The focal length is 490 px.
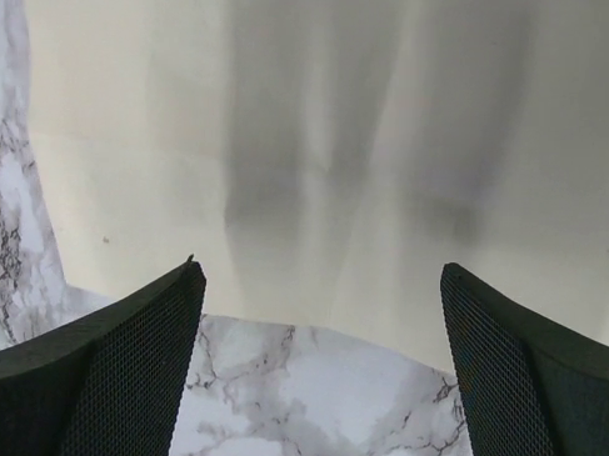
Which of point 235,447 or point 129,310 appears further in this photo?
point 235,447

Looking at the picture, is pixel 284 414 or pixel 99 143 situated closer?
pixel 99 143

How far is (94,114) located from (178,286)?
0.077 m

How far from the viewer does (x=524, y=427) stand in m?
0.083

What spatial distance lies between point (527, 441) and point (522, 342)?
17 millimetres

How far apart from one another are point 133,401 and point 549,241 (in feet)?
0.433

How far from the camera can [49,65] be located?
164mm

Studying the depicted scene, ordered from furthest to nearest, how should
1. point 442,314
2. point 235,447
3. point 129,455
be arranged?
point 235,447, point 442,314, point 129,455

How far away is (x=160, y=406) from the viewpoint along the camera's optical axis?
120mm

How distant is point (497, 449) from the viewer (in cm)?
9.8

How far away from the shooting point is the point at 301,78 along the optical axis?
0.479 ft

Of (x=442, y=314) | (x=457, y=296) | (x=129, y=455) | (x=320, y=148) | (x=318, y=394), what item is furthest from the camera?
(x=318, y=394)

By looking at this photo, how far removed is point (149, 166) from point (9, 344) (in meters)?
0.151

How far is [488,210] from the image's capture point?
0.512 ft

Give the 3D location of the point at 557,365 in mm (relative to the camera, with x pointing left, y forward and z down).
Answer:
(-39, 72, 21)

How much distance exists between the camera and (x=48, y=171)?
190 millimetres

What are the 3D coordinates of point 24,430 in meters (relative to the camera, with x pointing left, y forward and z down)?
(0.038, 0.071, 0.028)

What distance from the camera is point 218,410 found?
0.835 ft

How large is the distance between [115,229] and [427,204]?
12.1 cm

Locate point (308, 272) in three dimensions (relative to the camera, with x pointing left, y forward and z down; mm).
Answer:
(-2, 189, 17)

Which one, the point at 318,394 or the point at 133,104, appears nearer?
the point at 133,104

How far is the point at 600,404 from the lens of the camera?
0.190ft

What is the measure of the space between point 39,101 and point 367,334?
0.148 m
